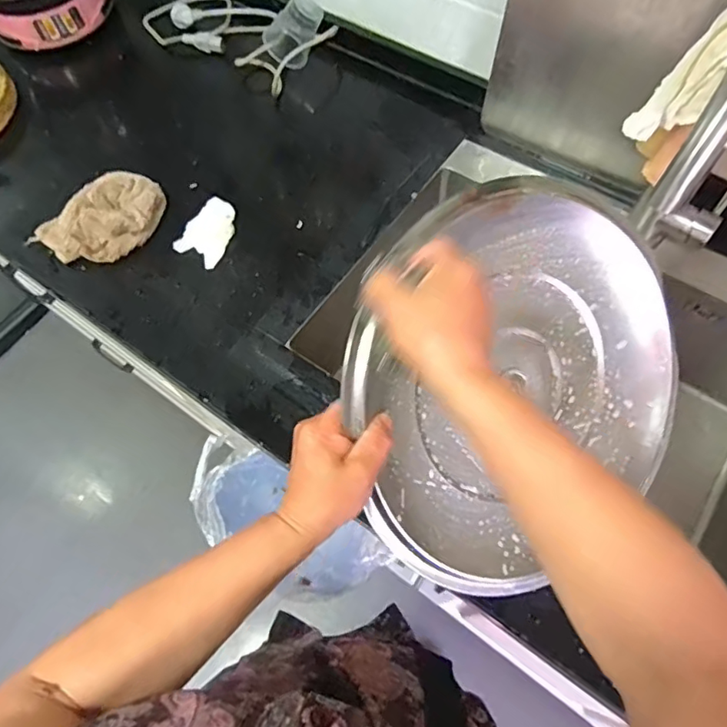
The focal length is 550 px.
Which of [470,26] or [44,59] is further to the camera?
[44,59]

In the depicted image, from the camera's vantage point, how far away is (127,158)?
1.05 m

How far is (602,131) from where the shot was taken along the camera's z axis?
68.2 cm

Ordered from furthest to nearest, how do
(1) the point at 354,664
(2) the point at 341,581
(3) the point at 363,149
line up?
(3) the point at 363,149
(2) the point at 341,581
(1) the point at 354,664

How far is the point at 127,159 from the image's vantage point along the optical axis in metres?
1.05

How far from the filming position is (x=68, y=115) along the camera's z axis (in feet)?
3.25

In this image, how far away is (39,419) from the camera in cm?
143.9

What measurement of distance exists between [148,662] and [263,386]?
337 millimetres

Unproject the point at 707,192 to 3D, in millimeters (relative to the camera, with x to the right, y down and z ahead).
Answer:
(404, -201, 641)

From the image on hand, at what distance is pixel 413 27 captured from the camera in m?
0.76

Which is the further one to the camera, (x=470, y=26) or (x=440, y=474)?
(x=470, y=26)

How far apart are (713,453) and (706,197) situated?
0.34 m

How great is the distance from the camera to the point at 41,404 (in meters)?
1.44

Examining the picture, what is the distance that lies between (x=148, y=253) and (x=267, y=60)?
37.0 cm

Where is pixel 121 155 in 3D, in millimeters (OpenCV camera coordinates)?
(-465, -400, 1049)

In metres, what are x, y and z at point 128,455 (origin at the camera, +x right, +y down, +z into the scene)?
(-0.624, 0.244, 1.449)

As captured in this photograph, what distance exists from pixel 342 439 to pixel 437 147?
54.5 centimetres

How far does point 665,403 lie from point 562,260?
0.17m

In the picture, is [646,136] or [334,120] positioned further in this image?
[334,120]

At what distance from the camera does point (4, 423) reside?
141.9 cm

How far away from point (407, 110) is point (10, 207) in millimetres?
578

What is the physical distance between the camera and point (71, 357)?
1422mm

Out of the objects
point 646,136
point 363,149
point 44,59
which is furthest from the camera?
point 44,59
